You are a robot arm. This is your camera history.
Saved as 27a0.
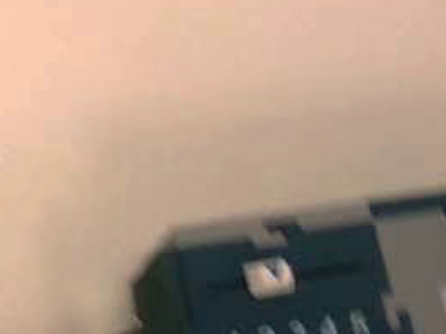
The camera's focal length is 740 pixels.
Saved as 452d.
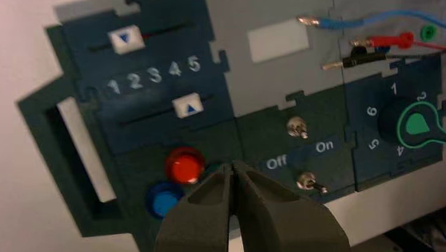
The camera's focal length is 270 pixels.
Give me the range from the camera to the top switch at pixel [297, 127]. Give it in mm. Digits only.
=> 227
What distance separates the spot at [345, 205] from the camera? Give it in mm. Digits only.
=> 368
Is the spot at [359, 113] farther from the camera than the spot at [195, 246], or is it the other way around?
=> spot at [359, 113]
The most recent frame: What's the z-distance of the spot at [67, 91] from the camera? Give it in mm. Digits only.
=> 183
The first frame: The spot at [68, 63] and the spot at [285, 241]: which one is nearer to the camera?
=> spot at [285, 241]
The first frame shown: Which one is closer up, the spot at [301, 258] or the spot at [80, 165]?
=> spot at [301, 258]
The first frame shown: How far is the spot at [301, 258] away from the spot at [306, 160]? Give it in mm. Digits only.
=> 129
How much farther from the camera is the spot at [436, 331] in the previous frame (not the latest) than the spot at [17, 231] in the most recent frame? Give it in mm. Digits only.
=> 100
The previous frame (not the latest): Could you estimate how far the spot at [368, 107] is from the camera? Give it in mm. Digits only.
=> 517
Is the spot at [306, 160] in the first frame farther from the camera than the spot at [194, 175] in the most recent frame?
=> yes
